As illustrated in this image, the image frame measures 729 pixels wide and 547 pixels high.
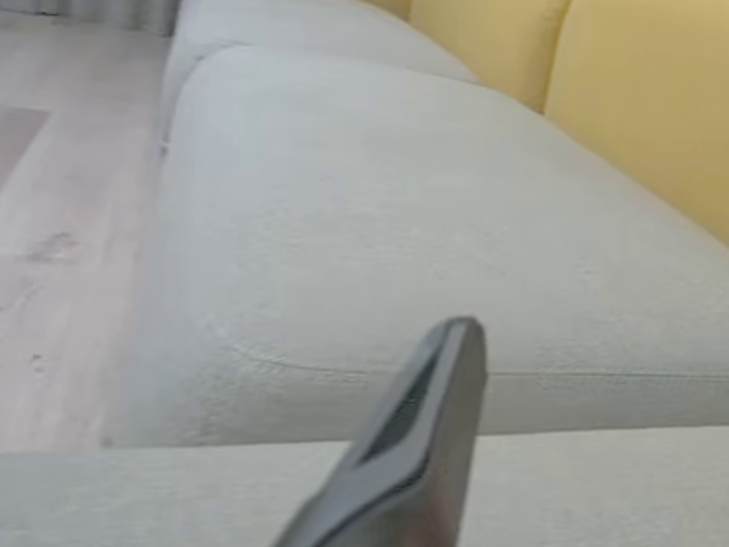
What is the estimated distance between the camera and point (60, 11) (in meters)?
3.410

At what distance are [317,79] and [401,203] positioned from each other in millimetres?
518

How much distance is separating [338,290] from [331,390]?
81 mm

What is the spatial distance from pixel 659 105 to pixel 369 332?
772 millimetres

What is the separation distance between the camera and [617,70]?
4.295 ft

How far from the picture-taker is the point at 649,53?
1.221m

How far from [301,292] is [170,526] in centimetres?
28.9

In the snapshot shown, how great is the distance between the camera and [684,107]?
109.7 cm

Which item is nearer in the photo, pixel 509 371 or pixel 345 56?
pixel 509 371

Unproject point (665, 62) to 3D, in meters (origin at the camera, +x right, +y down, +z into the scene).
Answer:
(0.419, -0.308, 1.174)

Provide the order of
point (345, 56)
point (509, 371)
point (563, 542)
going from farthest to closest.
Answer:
point (345, 56) > point (509, 371) > point (563, 542)

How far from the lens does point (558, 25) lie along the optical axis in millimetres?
1592

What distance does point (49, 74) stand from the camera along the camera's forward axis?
2.592 meters

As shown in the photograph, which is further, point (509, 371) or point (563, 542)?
point (509, 371)

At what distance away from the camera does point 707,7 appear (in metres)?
1.085

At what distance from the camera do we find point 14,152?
192.0cm

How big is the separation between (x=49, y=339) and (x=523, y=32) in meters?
0.984

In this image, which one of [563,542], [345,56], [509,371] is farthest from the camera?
[345,56]

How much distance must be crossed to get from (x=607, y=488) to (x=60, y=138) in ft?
6.058

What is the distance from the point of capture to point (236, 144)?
0.919m

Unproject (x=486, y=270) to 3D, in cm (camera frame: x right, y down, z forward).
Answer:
(9.1, -0.2, 65.4)

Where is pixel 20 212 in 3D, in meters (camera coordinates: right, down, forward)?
(-0.534, -0.099, 1.621)
